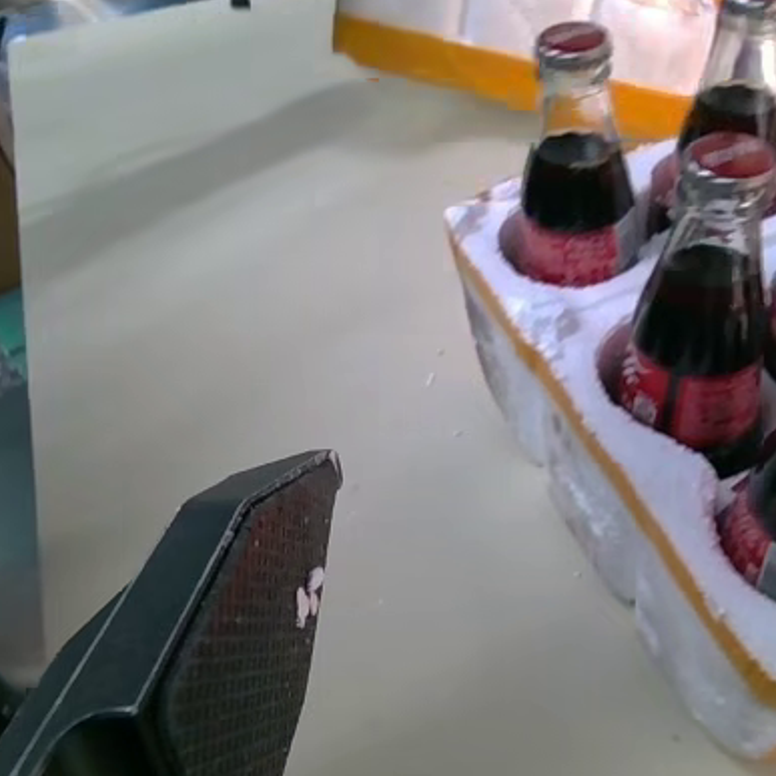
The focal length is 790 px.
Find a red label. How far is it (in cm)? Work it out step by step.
Location: (704, 412)
Opposite edges: (621, 391), (758, 411)
Apparent span = sqrt((758 - 621)^2 + (411 - 391)^2) = 138 px
True span: about 5.0 cm
Distance from the camera = focal length * true span / apparent span = 790 * 5.0 / 138 = 28.6 cm
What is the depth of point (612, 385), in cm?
29.6
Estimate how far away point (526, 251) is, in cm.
32.6
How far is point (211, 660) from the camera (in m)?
0.064
